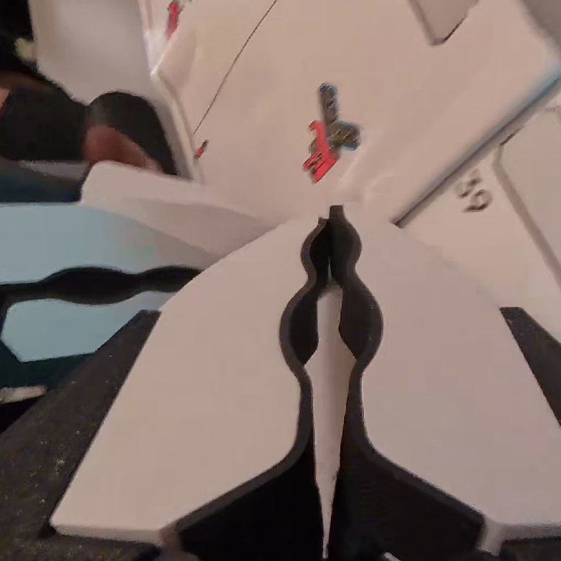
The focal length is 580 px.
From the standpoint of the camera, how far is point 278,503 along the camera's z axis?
0.236ft

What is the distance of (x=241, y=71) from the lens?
0.663 ft

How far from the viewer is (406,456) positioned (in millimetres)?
71

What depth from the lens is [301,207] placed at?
0.170 m

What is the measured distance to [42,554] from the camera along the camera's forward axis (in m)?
0.065

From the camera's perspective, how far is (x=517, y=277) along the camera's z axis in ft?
0.368

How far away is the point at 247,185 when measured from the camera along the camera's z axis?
0.195m

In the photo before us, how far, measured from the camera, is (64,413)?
81 mm
